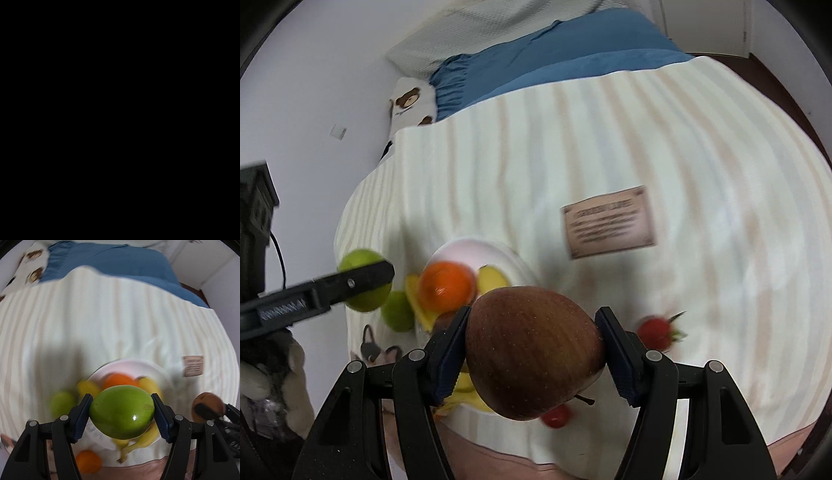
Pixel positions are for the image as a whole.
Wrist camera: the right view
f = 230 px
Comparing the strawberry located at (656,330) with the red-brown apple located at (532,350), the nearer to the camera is the red-brown apple.
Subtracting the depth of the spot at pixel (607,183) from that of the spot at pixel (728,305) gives -6.3 centimeters.
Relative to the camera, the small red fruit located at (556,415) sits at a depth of 15.1 centimeters.
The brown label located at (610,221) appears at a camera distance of 16.3 centimeters.
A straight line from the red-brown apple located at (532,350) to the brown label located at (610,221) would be 11.9 centimeters long.
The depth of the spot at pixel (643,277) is 14.8 centimeters.
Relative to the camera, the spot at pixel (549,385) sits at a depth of 7.1 centimeters.
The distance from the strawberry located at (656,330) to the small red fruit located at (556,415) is 10.6 centimeters.
